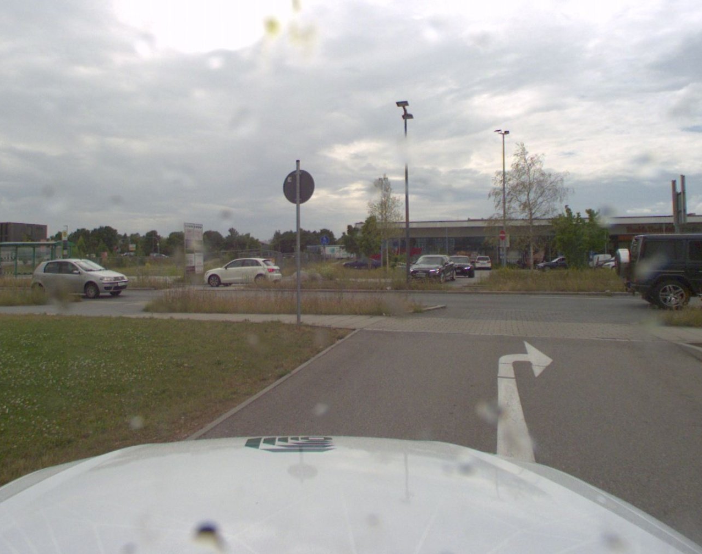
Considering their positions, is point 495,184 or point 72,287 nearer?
point 72,287

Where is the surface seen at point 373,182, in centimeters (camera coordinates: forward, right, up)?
(3593, 126, 635)

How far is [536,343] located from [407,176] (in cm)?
1370

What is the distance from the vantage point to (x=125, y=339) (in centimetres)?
791

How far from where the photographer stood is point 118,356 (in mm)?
6734

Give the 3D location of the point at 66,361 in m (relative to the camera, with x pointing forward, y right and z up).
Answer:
(6.31, -3.56, -1.04)

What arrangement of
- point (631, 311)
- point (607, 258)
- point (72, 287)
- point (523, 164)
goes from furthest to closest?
1. point (523, 164)
2. point (72, 287)
3. point (607, 258)
4. point (631, 311)

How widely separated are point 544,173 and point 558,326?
80.1 feet

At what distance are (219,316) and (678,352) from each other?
826 centimetres

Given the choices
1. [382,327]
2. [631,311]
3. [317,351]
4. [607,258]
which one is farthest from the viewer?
[607,258]

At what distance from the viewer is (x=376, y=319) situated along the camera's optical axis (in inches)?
443

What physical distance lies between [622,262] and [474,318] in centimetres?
598

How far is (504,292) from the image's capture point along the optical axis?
762 inches

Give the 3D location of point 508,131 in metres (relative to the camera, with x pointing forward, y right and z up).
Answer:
(39.51, 11.02, 10.47)

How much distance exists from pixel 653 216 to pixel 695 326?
6678 cm

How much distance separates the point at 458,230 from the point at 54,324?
7270 cm

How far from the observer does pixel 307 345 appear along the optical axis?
7981mm

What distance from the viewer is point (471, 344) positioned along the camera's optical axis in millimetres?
8194

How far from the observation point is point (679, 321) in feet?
36.6

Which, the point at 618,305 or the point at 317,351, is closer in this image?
the point at 317,351

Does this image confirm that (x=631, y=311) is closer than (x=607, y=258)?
Yes

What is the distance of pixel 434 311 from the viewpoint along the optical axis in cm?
1368

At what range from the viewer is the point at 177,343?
25.4 feet
